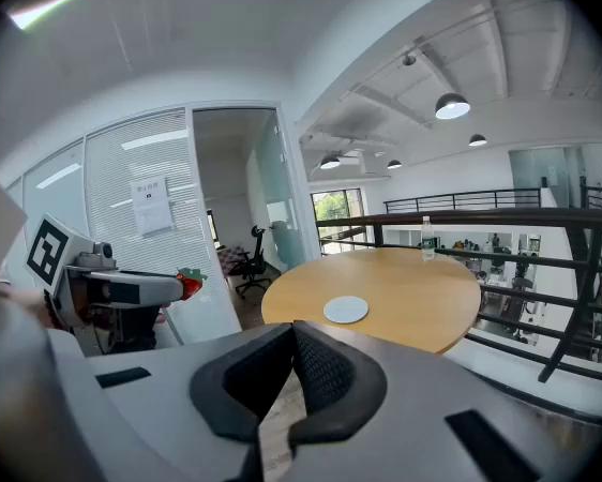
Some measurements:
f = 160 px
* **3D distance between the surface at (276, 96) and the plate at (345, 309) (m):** 2.18
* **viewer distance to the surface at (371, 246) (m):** 1.33
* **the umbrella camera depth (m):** not in this picture
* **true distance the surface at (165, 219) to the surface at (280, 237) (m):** 1.48
